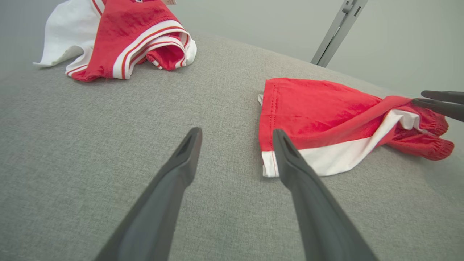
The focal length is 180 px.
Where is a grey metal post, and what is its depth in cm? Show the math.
Pixel: (338, 32)
Edge pixels: (330, 26), (346, 35)
Span in pixels = sqrt((346 - 330)^2 + (35 - 26)^2) = 18 px
Actual span: about 7.6 cm
Depth = focal length * actual span / span in pixels = 180 * 7.6 / 18 = 76.0 cm
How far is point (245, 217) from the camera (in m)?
0.160
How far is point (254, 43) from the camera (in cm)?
77.1
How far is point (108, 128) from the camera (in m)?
0.184
